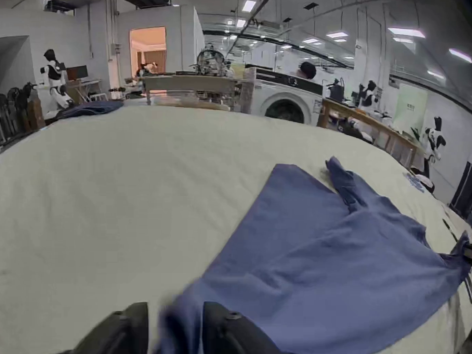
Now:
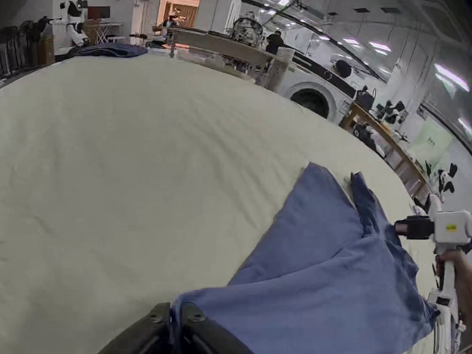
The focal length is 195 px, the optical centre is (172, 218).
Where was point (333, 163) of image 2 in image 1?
[304, 158]
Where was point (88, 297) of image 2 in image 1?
[78, 303]
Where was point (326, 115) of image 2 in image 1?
[302, 120]
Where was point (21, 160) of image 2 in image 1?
[23, 210]
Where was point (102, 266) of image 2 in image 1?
[88, 278]
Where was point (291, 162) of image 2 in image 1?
[257, 169]
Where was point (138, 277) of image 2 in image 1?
[117, 283]
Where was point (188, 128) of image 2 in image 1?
[159, 164]
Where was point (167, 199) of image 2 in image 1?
[140, 222]
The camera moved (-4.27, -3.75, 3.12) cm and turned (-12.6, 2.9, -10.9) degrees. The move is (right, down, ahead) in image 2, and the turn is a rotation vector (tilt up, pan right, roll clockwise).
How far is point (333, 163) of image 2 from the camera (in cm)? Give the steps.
Match in image 1: (304, 158)
Lens distortion: too large to triangulate
Depth ≈ 38.9 cm
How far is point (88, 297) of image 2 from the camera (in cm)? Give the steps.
Match in image 1: (78, 303)
Lens distortion: too large to triangulate
Depth ≈ 13.8 cm
